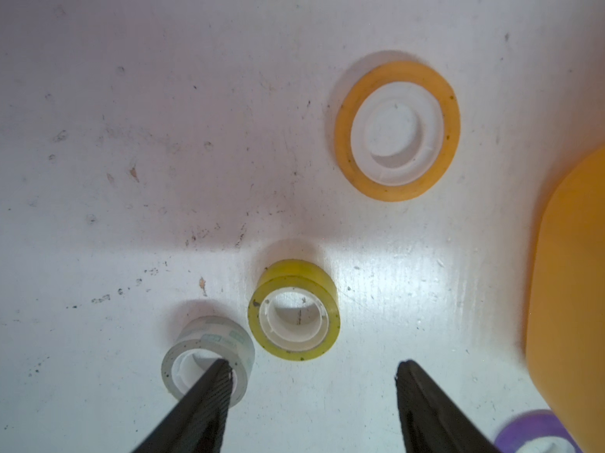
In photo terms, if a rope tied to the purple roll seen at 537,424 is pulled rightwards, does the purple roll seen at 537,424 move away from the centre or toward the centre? away from the centre
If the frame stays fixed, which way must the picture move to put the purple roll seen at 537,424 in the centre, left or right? left
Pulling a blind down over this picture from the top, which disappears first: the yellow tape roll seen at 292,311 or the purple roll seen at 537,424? the yellow tape roll
